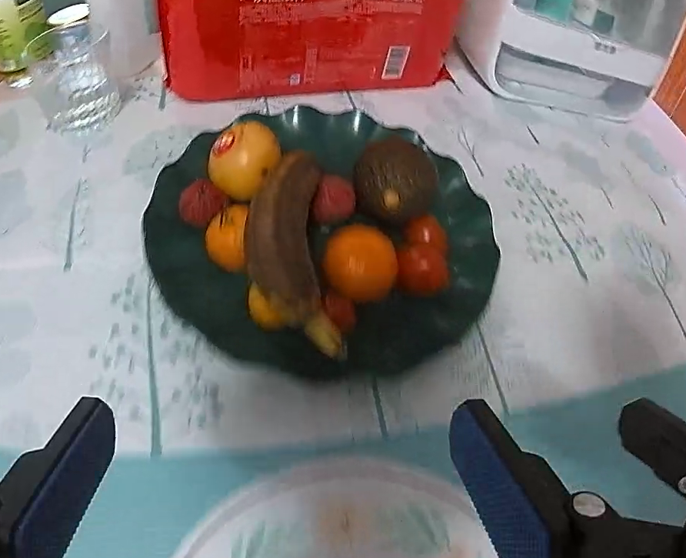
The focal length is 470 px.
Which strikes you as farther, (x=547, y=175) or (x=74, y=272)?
(x=547, y=175)

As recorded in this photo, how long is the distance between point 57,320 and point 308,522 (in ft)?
0.66

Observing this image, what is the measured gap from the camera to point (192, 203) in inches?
11.76

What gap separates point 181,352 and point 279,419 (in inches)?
2.83

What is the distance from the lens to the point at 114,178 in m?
0.34

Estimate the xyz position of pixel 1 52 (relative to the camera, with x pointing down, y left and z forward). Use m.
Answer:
(-0.253, 0.364, 0.373)

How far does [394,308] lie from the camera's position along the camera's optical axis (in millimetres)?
300

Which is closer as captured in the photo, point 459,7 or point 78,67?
point 78,67

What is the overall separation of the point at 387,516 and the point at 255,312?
0.14 m

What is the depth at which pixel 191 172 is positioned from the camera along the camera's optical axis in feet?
1.08

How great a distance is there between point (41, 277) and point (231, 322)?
147 millimetres

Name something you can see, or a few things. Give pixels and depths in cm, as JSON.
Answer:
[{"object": "browned banana", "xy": [284, 235], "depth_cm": 24.9}, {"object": "dark green scalloped plate", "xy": [472, 250], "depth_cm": 32.1}, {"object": "tree-print desk", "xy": [549, 235], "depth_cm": 37.1}]

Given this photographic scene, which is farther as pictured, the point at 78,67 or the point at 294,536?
the point at 78,67

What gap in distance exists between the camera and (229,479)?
231 mm

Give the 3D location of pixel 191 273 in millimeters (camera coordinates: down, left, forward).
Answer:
(-3, 93, 283)

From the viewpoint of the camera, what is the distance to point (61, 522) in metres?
0.07

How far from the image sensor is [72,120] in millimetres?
364

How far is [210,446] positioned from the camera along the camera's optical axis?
24.0cm
